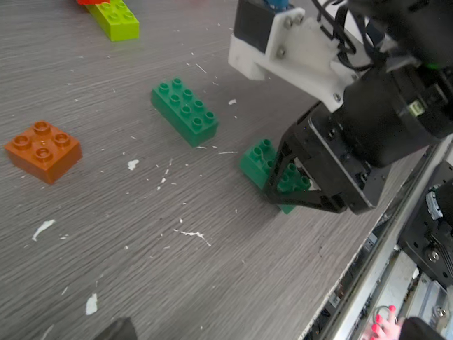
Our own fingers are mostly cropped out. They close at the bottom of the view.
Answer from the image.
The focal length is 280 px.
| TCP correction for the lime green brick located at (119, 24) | Left by 154 mm and up by 92 mm. |
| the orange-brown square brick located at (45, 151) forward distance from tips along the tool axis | 122 mm. |
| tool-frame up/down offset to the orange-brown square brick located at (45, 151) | Up by 15 mm. |
